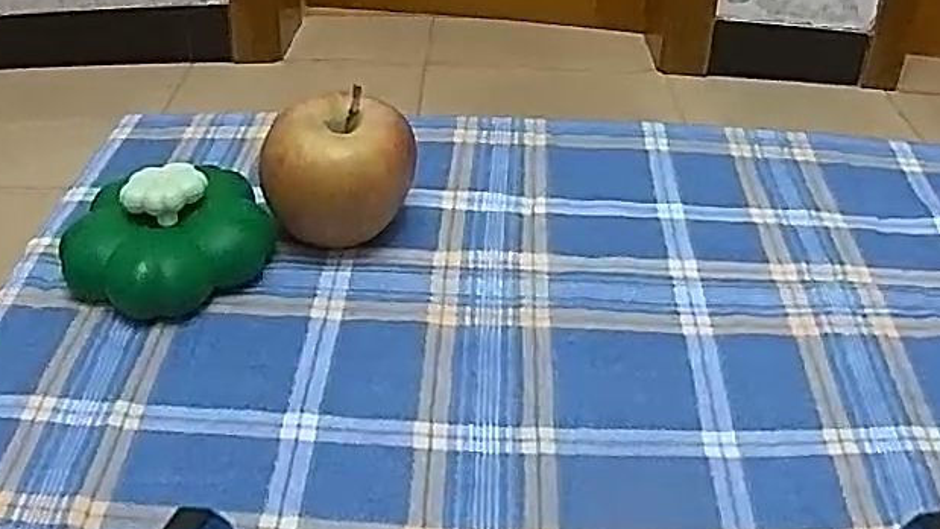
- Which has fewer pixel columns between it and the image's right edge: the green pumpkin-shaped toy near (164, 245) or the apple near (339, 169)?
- The apple
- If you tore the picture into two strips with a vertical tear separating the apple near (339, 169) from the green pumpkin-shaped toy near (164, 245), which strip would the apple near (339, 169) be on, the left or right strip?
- Right
